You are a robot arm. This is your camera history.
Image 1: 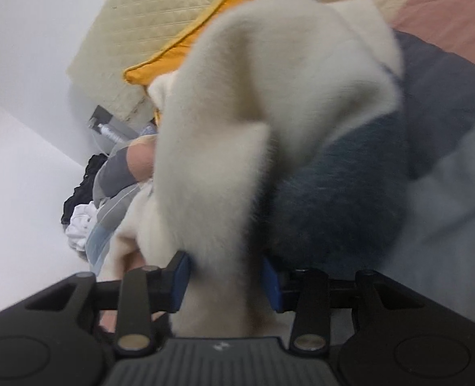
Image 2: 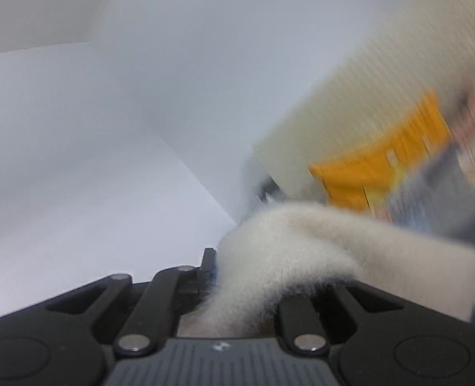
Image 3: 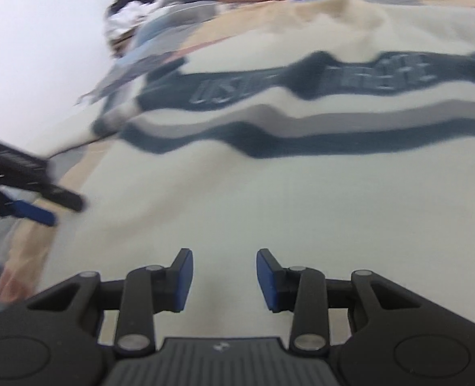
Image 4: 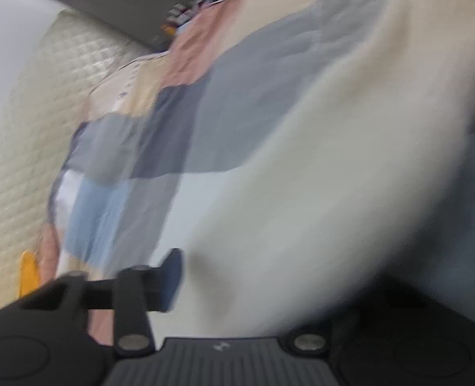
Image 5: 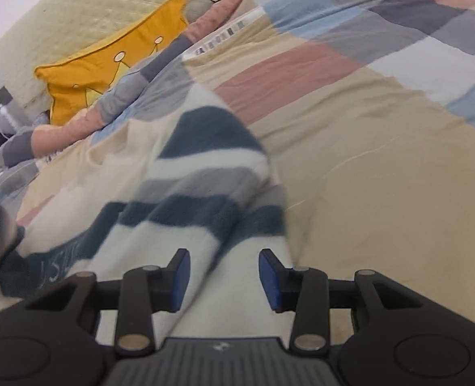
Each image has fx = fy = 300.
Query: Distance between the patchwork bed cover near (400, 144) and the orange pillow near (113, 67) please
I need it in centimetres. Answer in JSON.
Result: {"answer_cm": 96.0}
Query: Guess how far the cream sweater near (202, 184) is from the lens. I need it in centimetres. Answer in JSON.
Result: {"answer_cm": 30.5}
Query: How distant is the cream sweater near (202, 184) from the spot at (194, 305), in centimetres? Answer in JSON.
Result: {"answer_cm": 12.2}
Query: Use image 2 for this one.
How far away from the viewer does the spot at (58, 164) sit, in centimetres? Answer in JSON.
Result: {"answer_cm": 127.2}
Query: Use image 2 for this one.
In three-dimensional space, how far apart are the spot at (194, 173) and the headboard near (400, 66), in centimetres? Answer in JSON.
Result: {"answer_cm": 137.7}
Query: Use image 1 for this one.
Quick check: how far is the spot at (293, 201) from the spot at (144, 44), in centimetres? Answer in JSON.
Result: {"answer_cm": 101.3}
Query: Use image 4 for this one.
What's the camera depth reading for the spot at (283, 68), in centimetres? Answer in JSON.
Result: {"answer_cm": 19.6}
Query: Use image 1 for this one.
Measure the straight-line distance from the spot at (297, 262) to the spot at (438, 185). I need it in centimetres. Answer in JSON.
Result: {"answer_cm": 7.8}
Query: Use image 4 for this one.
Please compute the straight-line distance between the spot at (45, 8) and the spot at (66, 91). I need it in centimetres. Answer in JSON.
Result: {"answer_cm": 51.2}
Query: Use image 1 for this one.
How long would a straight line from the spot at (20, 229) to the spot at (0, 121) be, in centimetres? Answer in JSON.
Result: {"answer_cm": 65.4}
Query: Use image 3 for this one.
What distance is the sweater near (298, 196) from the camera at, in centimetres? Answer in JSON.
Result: {"answer_cm": 22.4}
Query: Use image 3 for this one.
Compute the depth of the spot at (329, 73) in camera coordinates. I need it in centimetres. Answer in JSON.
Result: {"answer_cm": 31.7}
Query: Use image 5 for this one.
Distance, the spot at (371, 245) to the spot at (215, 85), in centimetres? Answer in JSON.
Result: {"answer_cm": 46.5}
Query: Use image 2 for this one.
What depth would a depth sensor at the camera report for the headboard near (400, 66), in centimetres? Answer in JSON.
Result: {"answer_cm": 102.7}
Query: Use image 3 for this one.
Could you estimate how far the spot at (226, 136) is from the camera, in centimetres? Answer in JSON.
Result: {"answer_cm": 27.2}
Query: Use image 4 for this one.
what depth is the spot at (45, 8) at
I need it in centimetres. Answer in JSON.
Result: {"answer_cm": 97.9}
